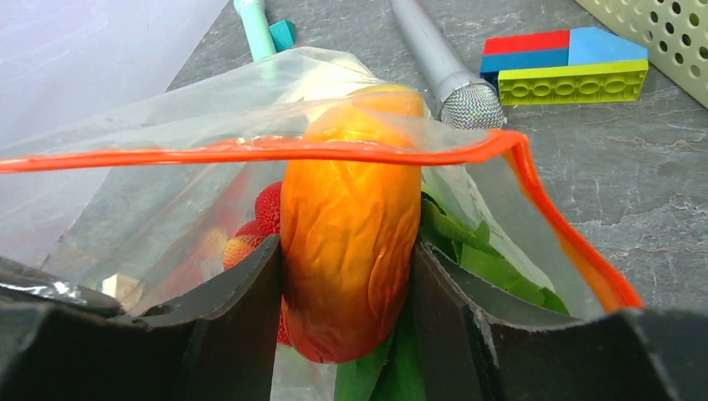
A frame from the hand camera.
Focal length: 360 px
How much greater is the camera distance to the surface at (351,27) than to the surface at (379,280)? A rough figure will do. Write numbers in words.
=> thirty-three centimetres
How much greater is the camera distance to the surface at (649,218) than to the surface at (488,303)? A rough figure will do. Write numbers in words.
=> fifteen centimetres
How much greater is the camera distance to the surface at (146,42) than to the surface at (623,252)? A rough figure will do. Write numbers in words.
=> thirty-eight centimetres
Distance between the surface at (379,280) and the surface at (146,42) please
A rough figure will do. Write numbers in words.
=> sixty-seven centimetres
